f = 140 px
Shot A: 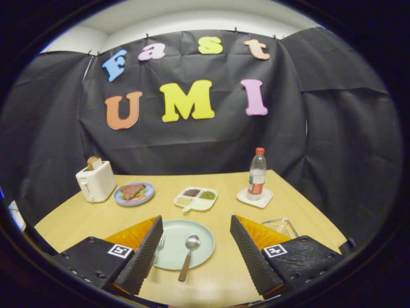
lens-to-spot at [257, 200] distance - 47.4 centimeters.
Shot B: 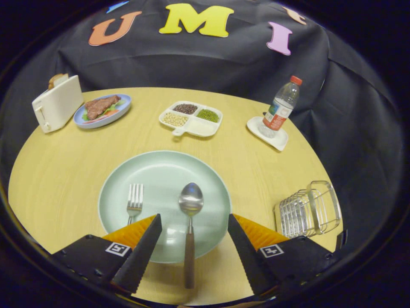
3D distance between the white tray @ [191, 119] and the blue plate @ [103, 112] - 26.8 centimeters.
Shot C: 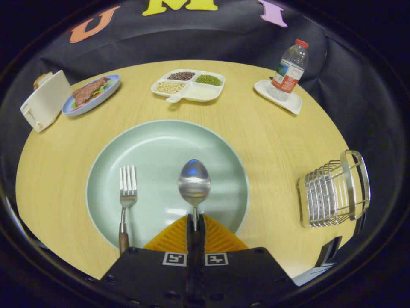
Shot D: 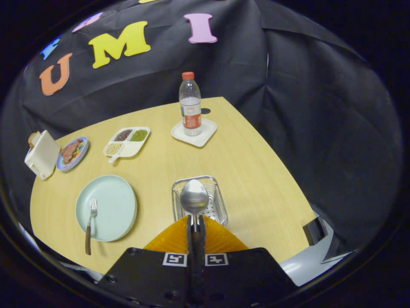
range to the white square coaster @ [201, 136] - 44.0 centimeters.
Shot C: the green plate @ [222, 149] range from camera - 17.7 centimeters.
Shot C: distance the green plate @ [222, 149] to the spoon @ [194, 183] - 6.1 centimeters.
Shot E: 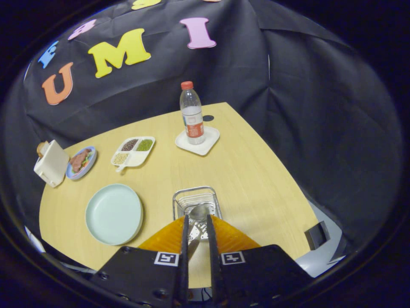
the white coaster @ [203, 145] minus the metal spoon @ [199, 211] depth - 18.6 centimeters.
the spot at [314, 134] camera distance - 60.0 centimeters.
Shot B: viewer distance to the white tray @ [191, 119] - 36.0 centimeters.
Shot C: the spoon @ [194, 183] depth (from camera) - 15.3 centimeters.
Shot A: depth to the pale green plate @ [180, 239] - 28.9 centimeters.
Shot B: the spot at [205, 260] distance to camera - 13.0 centimeters.
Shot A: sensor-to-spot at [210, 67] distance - 81.2 centimeters.
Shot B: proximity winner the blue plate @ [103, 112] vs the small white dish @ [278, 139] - The blue plate.
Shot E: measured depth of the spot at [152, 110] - 77.9 centimeters.
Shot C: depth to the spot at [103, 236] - 8.6 centimeters.
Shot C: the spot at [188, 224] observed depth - 11.2 centimeters.
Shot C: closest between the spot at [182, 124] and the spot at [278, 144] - The spot at [182, 124].
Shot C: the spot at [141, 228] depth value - 12.1 centimeters.
